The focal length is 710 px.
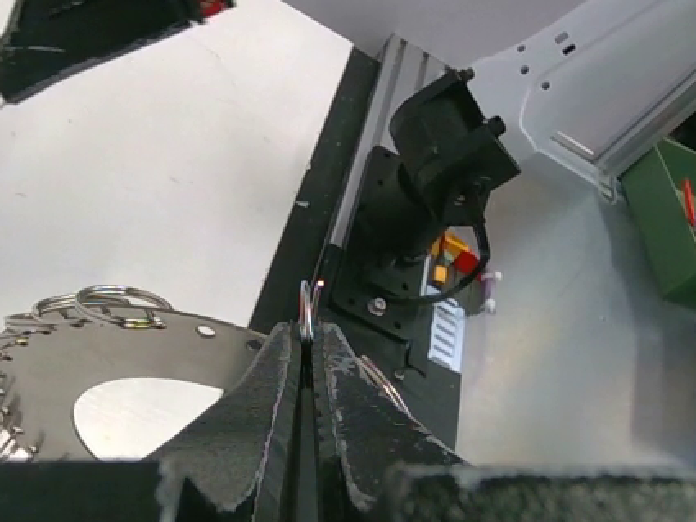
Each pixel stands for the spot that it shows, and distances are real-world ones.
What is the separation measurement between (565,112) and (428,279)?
0.17m

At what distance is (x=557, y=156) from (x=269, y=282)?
1.436ft

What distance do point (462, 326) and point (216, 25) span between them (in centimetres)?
34.1

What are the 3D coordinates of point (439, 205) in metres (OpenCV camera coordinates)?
(0.064, -0.039, 0.505)

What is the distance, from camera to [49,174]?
0.45m

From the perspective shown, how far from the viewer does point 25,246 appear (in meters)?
0.41

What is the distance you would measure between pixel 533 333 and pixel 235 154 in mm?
287

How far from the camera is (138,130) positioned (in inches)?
20.19

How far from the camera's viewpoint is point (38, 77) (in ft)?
0.87

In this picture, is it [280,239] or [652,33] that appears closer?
[652,33]

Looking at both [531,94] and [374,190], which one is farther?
[374,190]

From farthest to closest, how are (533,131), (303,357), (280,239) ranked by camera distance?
(280,239) → (533,131) → (303,357)

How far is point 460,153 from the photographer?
47.3 centimetres

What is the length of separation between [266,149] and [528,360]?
0.892 ft

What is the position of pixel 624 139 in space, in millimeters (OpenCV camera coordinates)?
(307, -135, 799)

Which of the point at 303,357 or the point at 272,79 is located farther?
the point at 272,79

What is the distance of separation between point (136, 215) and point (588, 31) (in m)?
0.31

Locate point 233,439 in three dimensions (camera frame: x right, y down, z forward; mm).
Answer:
(-14, 21, 85)

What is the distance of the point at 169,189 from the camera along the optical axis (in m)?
0.50

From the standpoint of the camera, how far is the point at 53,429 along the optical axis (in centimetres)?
36.1

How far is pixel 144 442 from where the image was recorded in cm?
38.3

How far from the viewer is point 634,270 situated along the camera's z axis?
73.7 centimetres

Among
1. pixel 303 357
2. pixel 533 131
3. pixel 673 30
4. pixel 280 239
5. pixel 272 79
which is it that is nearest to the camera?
pixel 303 357
